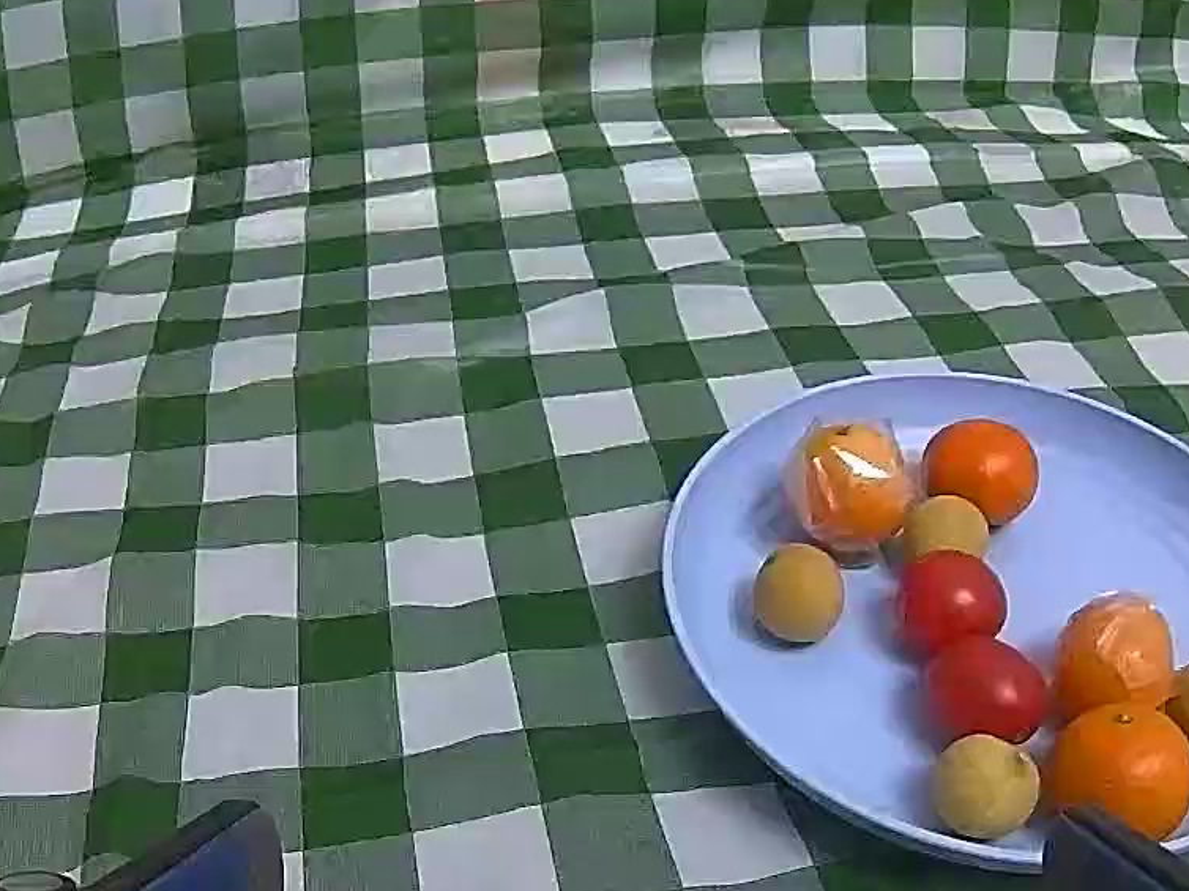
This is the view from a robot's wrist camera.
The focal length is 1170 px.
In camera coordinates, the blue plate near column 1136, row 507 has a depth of 38.2 centimeters.
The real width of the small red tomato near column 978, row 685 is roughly 3.3 centimeters.
